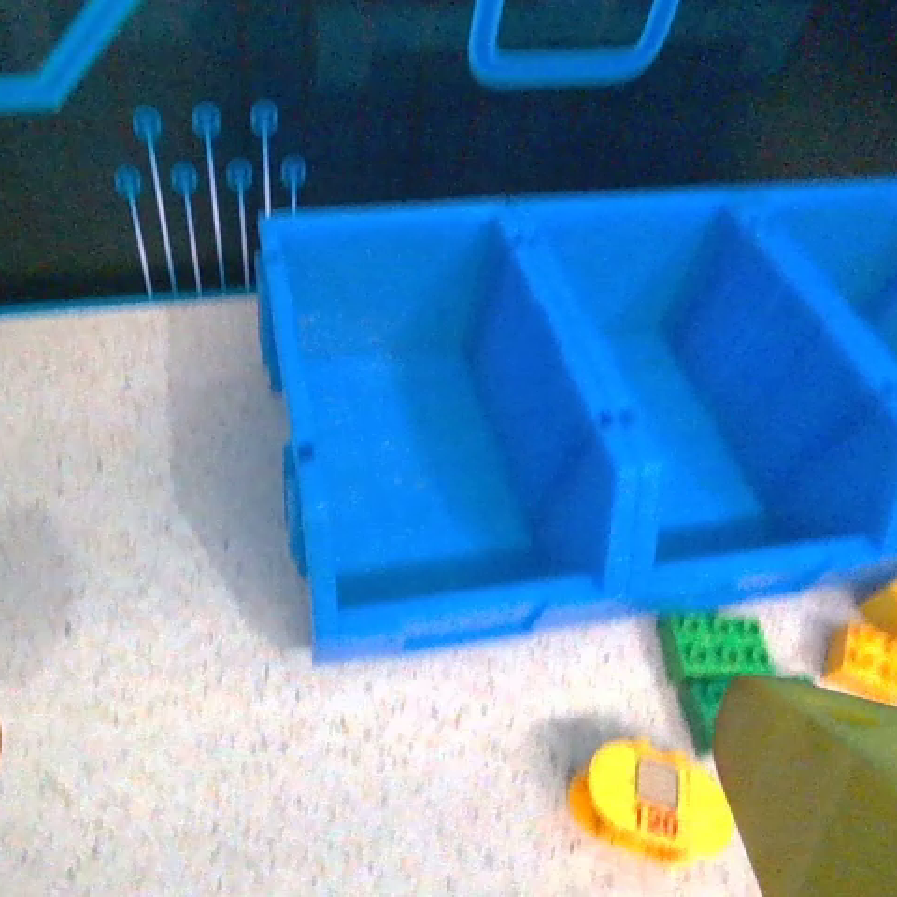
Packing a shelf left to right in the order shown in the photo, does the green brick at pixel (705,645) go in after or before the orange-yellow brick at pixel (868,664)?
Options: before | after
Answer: before
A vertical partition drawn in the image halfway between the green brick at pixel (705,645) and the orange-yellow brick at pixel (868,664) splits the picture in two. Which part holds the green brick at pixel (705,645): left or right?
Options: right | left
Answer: left
